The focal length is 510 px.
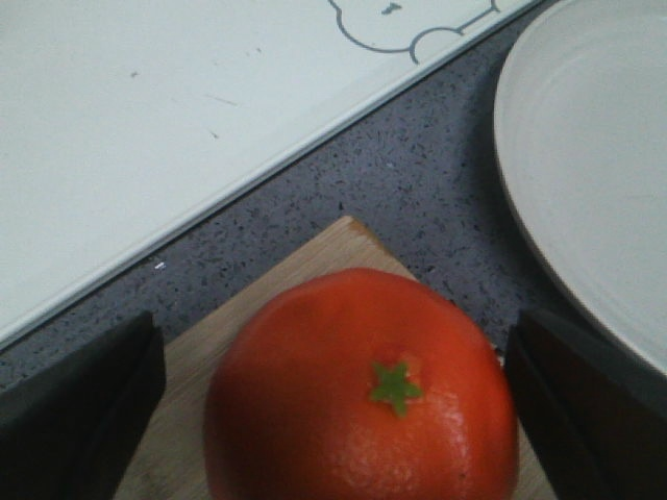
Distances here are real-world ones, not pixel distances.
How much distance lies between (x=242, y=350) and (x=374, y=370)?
0.106 ft

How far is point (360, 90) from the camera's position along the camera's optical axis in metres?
0.22

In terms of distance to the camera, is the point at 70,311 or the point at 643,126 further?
the point at 643,126

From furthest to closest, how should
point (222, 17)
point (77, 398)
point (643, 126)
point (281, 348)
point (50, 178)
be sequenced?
point (222, 17)
point (643, 126)
point (50, 178)
point (281, 348)
point (77, 398)

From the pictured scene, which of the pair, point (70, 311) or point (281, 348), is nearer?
point (281, 348)

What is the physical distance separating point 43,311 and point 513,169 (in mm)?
165

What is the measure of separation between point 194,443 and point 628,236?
0.17m

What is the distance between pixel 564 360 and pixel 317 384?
0.04 m

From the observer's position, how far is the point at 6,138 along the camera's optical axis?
0.665 feet

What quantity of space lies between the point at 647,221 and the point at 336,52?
146 mm

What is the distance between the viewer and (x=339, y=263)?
0.17 meters

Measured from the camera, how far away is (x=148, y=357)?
9.5 centimetres

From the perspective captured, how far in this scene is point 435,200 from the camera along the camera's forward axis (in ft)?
0.66

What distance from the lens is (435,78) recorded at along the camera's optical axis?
23.1 cm

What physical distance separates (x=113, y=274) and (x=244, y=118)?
0.264ft

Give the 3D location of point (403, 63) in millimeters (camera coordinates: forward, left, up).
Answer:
(228, -31, 73)

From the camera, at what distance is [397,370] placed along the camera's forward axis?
98mm

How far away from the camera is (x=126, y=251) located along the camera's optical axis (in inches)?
6.98

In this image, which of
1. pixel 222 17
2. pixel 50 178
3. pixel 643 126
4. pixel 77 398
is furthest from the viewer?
pixel 222 17

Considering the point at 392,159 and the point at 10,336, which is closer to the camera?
the point at 10,336

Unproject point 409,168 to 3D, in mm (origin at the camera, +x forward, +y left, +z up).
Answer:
(207, -30, 24)

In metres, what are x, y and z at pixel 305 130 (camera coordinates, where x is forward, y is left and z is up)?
(0.204, 0.011, 0.038)

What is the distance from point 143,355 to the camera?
0.306 feet
